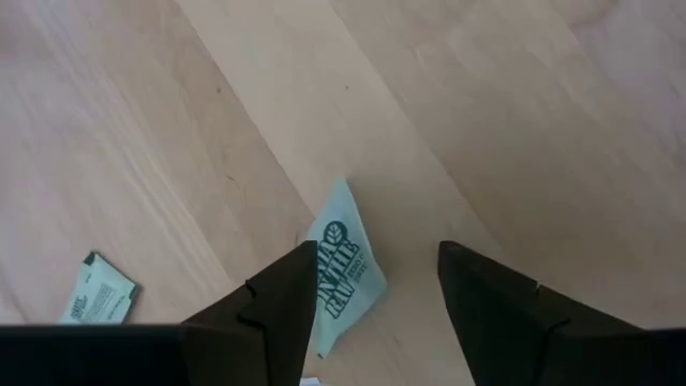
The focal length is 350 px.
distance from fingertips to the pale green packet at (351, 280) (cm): 1.3
